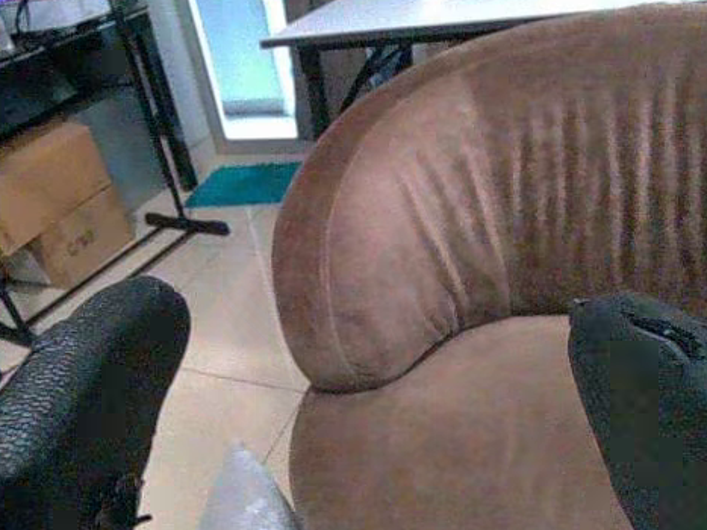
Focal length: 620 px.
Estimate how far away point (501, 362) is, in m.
0.77
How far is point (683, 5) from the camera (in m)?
0.77
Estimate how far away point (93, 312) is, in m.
0.08
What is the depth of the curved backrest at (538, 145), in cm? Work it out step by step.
True span: about 38.4 cm
Edge pixels: (527, 26), (555, 312)
Span in pixels = sqrt((555 - 527)^2 + (312 - 26)^2) = 287 px
Depth = focal length * true span / span in pixels = 620 * 38.4 / 287 = 83.0 cm
